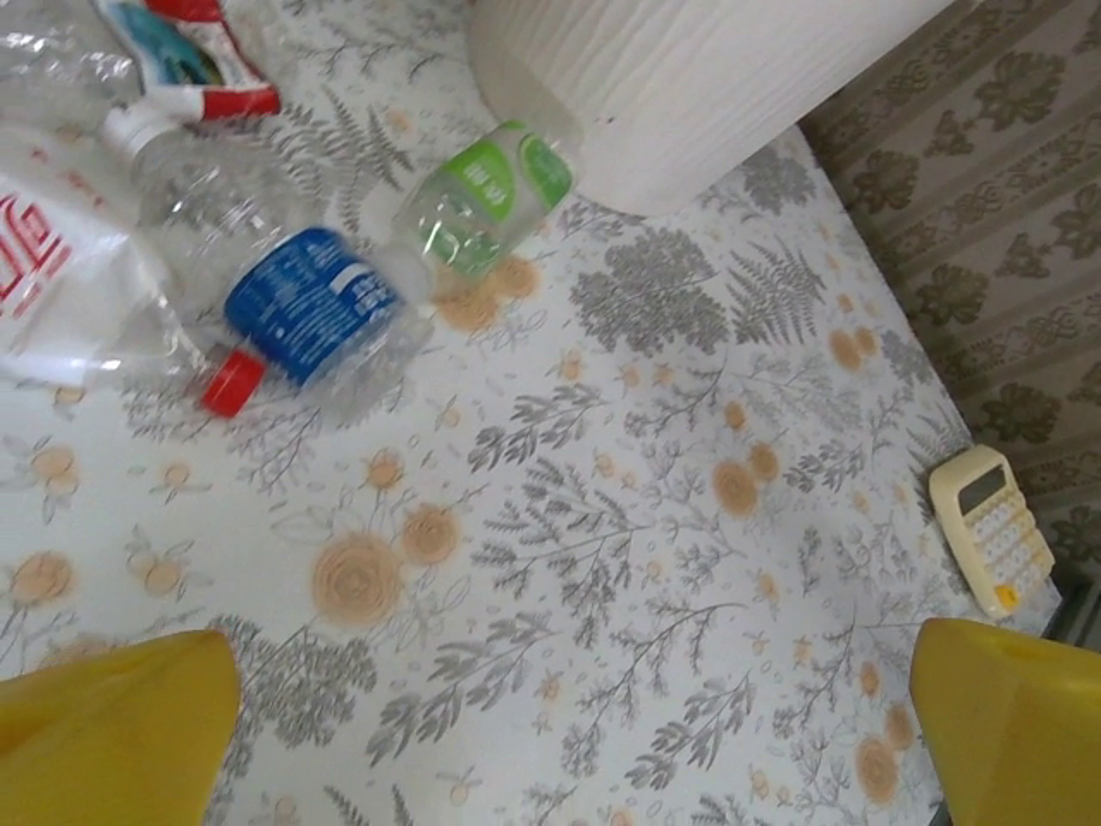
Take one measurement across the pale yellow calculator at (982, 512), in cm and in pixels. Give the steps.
Physical size ~ 13.1 cm
Edge pixels: (956, 456), (1025, 602)
Size in the image = sqrt((1025 - 956)**2 + (602 - 456)**2) = 161 px
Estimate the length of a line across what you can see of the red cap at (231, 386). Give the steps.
Physical size ~ 2.7 cm
Edge pixels: (215, 411), (251, 357)
Size in the image = sqrt((251 - 215)**2 + (411 - 357)**2) = 65 px
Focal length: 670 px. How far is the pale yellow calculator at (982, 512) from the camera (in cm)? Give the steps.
Depth = focal length * physical size / size in the image = 670 * 13.1 / 161 = 54.5 cm
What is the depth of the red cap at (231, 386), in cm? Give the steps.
Depth = focal length * physical size / size in the image = 670 * 2.7 / 65 = 27.8 cm
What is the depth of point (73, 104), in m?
0.292
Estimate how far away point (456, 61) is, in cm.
46.0
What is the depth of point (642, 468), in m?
0.417
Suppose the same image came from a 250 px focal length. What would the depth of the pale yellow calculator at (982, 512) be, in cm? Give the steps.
Depth = focal length * physical size / size in the image = 250 * 13.1 / 161 = 20.3 cm
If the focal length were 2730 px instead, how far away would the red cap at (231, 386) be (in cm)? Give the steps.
Depth = focal length * physical size / size in the image = 2730 * 2.7 / 65 = 113.4 cm
